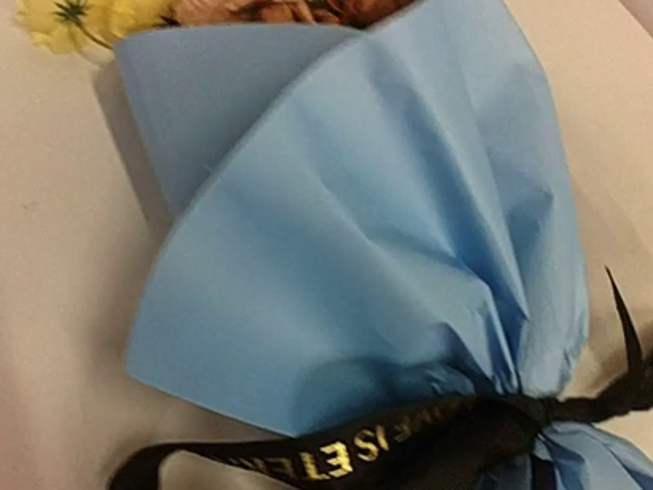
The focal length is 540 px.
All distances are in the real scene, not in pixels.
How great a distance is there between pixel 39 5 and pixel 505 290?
28.0cm

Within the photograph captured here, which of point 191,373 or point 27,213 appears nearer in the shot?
point 191,373

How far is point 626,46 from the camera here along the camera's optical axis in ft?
1.731

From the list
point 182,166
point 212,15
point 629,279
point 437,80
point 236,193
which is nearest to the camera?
point 236,193

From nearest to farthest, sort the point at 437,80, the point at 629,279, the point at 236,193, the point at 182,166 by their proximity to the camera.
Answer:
the point at 236,193
the point at 437,80
the point at 182,166
the point at 629,279

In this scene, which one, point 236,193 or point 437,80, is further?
point 437,80

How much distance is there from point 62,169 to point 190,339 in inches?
5.37

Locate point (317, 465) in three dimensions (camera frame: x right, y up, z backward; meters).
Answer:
(-0.003, -0.068, -0.159)

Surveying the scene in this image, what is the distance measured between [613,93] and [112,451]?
1.620 feet

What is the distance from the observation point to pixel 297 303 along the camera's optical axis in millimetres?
162

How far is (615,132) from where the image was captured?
1.350 ft

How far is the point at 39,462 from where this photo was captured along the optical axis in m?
0.173

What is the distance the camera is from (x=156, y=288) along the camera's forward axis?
0.482 ft

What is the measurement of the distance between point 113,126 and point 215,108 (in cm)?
8.9

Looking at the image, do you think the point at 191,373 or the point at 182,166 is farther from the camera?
the point at 182,166

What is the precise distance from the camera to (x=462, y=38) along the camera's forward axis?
0.684 ft

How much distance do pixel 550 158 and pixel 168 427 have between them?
0.197 m

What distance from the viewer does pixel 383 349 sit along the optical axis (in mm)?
175

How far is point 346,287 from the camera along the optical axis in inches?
6.43

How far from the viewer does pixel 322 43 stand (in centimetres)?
18.6

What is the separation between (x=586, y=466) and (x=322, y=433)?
0.098 meters

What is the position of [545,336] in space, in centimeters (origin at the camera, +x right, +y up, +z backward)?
(8.6, -3.5, -19.8)

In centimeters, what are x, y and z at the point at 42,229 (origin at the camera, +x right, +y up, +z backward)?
(-12.6, 0.8, -22.0)
